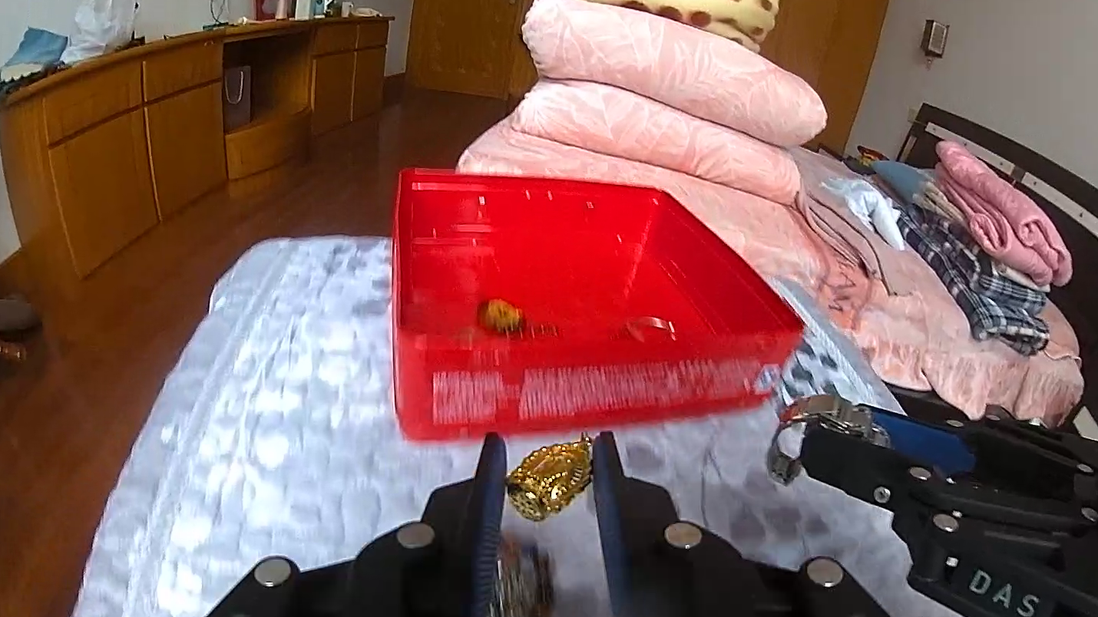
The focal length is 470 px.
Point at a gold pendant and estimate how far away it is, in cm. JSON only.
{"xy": [556, 473], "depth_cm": 12.0}
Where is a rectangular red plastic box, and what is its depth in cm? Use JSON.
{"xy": [586, 258], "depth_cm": 42.5}
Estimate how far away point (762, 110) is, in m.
0.794
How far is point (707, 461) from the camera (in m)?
0.258
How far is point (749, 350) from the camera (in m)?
0.257
